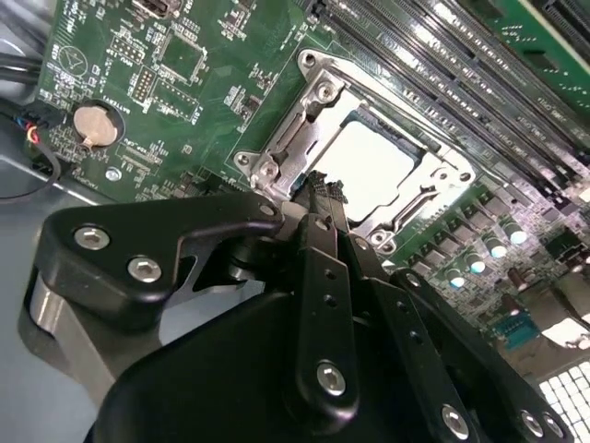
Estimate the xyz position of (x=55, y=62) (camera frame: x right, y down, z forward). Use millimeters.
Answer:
(-104, -69, 159)

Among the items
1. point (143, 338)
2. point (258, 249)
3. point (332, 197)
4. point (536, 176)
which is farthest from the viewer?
point (536, 176)

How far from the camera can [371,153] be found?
16.6 cm

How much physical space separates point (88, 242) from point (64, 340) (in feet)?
0.066

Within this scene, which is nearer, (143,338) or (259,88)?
(143,338)

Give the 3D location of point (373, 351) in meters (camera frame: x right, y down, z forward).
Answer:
(0.018, 0.030, 0.083)

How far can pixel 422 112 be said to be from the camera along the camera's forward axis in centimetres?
16.1

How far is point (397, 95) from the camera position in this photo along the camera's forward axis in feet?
0.515

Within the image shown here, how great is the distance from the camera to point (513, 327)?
0.761 ft

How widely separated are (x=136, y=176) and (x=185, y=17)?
0.271 feet

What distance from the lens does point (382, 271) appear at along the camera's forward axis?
11.4 centimetres

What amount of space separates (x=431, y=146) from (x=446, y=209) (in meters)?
0.038

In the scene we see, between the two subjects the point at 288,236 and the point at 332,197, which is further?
the point at 332,197

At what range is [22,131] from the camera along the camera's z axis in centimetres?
18.9

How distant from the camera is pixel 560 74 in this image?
0.132 meters

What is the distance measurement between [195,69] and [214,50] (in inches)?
0.47

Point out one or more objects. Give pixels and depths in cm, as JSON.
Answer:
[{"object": "cpu cover", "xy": [304, 120], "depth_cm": 16.2}]

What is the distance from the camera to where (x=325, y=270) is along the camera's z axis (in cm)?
9.4
